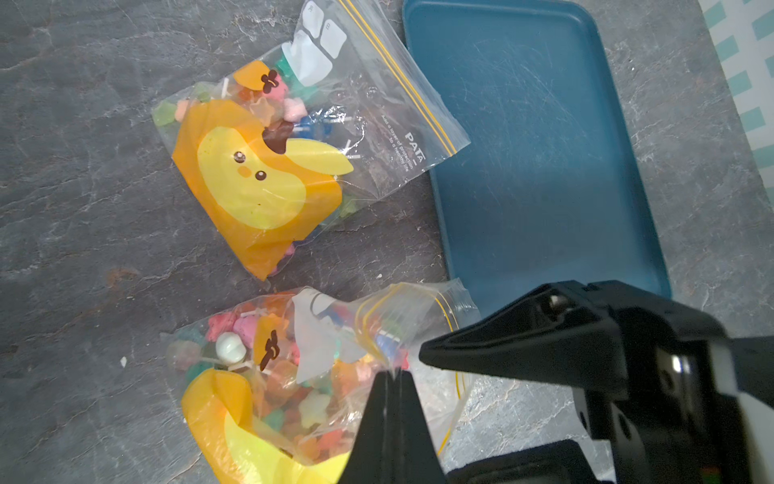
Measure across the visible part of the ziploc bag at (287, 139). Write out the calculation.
Actual span ≈ 19.7 cm
Edge pixels: (199, 199), (410, 57)
Apparent span = √((410 - 199)² + (199 - 57)²) = 254 px
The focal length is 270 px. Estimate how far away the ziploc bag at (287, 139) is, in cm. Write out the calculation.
Distance = focal length · actual span / apparent span = 270 · 19.7 / 254 = 20.9 cm
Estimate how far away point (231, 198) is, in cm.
19.5
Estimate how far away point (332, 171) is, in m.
0.212
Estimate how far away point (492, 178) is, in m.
0.289
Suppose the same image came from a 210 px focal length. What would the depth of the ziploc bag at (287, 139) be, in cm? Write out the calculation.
Distance = focal length · actual span / apparent span = 210 · 19.7 / 254 = 16.3 cm
